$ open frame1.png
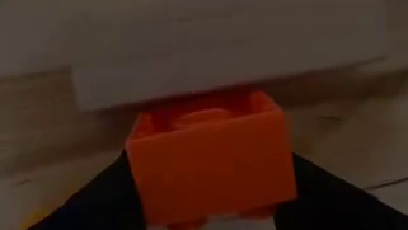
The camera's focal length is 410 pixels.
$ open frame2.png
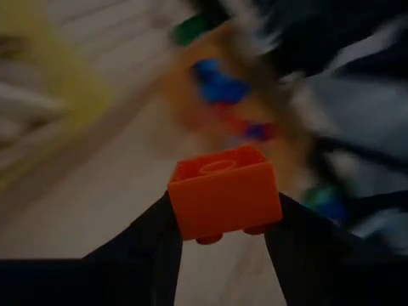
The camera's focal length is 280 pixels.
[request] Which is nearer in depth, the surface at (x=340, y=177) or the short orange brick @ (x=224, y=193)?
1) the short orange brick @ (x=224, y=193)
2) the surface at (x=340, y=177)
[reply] 1) the short orange brick @ (x=224, y=193)
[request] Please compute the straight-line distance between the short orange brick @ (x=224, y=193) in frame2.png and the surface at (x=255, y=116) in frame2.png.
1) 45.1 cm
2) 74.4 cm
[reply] 1) 45.1 cm
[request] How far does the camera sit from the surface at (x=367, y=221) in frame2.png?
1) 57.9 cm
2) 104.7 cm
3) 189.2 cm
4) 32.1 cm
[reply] 1) 57.9 cm
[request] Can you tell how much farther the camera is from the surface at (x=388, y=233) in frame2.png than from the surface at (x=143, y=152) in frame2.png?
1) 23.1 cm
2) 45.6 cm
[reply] 1) 23.1 cm
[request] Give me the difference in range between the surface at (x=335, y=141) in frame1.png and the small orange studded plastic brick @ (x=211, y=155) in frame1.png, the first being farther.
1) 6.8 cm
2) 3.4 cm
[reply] 2) 3.4 cm
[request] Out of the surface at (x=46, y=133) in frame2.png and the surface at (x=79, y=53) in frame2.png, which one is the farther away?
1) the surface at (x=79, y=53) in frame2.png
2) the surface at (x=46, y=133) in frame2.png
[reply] 1) the surface at (x=79, y=53) in frame2.png
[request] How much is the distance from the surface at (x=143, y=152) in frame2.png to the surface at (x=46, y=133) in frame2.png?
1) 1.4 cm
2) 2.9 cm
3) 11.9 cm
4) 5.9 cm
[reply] 3) 11.9 cm
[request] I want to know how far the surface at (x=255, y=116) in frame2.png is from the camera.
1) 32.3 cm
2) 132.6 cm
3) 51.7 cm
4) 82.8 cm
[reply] 3) 51.7 cm
